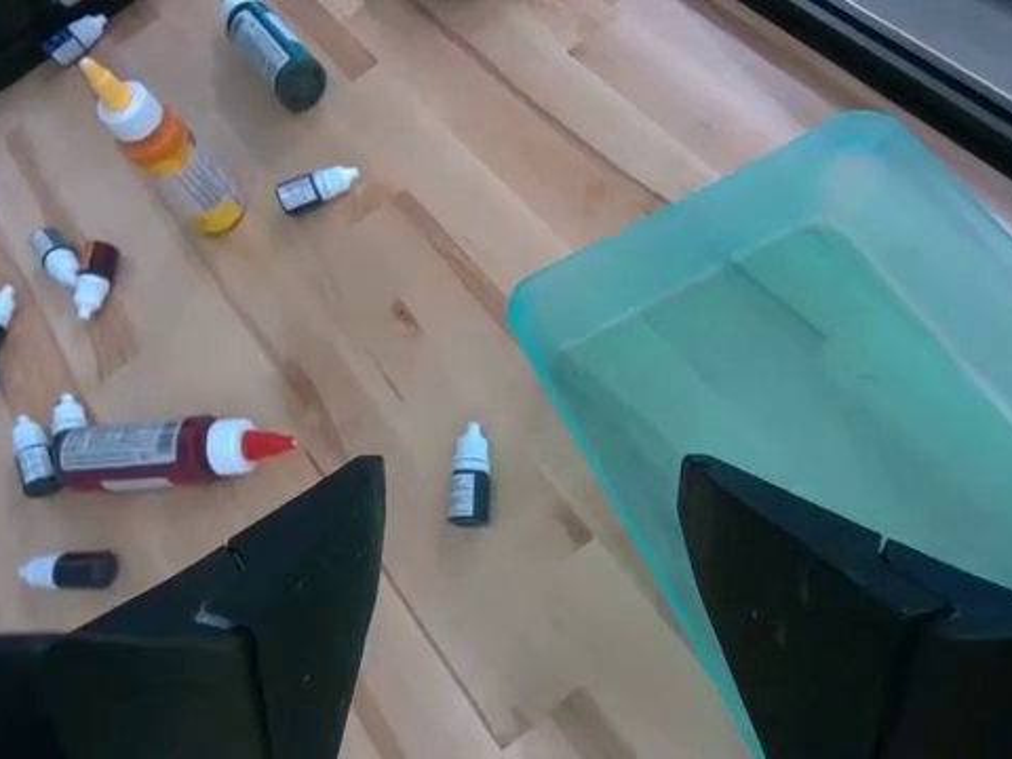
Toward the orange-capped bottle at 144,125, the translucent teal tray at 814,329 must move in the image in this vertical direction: up.
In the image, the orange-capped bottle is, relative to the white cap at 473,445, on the left.
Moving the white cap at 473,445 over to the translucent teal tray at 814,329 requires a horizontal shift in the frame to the right.
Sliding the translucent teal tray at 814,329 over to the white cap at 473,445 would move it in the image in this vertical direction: down.
